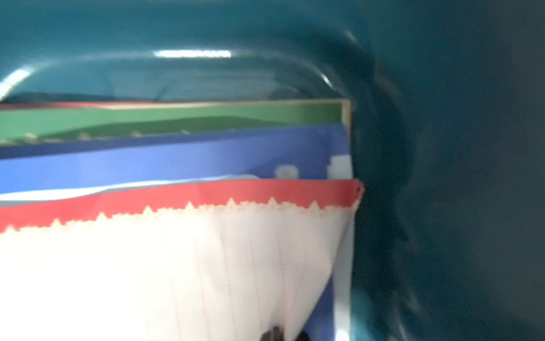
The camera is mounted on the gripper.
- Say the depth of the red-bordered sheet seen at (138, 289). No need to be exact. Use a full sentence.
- The distance from the camera to the red-bordered sheet seen at (138, 289) is 8 centimetres.
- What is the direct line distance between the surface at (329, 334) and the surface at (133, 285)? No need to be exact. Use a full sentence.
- distance from the surface at (329, 334) to the surface at (133, 285) is roughly 6 centimetres
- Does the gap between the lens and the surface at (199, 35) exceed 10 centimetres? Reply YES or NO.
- NO
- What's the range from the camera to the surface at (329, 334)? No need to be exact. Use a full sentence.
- The depth of the surface at (329, 334) is 9 centimetres.
